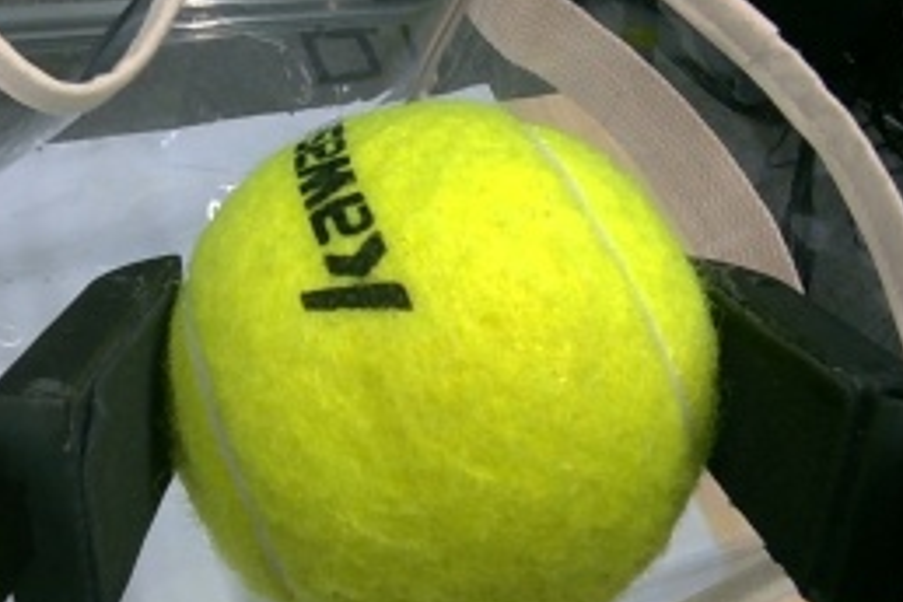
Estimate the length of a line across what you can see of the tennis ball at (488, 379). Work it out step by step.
Physical size ~ 5.7 cm
Endpoints: (173, 379), (712, 379)
Apparent size = 712 - 173 = 539 px
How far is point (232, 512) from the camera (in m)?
0.079
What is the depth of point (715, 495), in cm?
35.7
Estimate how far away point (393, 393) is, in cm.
6.9
